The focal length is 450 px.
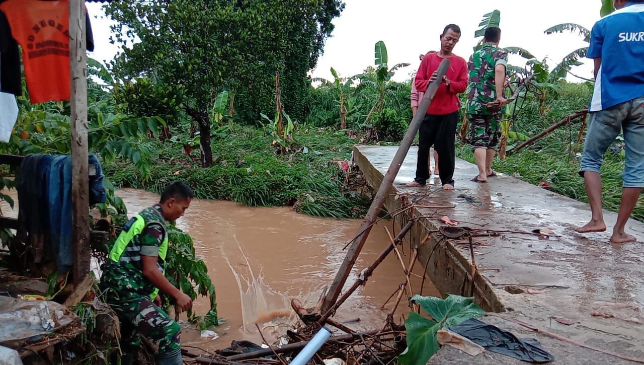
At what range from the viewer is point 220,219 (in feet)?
25.8

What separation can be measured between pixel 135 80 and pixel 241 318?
6.74 metres

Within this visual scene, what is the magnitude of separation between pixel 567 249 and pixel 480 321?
4.70 ft

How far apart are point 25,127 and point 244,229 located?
177 inches

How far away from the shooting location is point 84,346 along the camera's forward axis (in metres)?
2.09

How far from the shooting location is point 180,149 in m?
12.4

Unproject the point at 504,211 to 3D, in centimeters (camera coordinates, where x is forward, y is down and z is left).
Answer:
(403, 26, -164)

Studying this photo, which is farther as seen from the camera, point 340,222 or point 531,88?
point 531,88

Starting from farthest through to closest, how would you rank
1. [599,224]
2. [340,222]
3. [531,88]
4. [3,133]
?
[531,88] → [340,222] → [599,224] → [3,133]

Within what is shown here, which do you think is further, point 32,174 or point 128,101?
point 128,101

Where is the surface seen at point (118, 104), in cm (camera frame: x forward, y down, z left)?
(870, -150, 392)

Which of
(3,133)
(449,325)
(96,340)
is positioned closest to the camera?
(449,325)

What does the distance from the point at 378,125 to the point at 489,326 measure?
11.8 meters

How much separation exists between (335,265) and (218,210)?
3.47 metres

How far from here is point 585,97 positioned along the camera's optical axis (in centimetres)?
1401

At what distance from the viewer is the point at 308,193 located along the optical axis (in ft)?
28.8

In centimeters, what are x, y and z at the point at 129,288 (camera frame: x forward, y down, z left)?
(245, 57, 105)

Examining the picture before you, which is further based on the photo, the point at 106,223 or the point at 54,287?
the point at 106,223

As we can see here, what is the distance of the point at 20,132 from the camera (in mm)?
3057

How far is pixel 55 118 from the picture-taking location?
3.25 meters

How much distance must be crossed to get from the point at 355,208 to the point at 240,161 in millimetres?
3690

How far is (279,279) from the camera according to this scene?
210 inches

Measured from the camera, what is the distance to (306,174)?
965 cm
